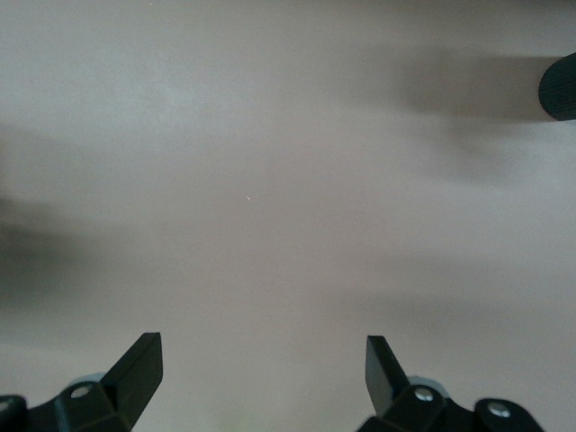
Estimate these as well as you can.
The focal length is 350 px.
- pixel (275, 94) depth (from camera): 54.2 centimetres
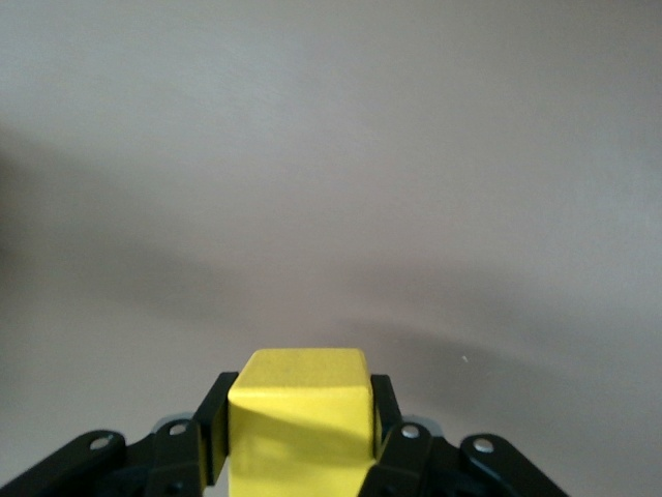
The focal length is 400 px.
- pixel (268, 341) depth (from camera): 35.7 centimetres
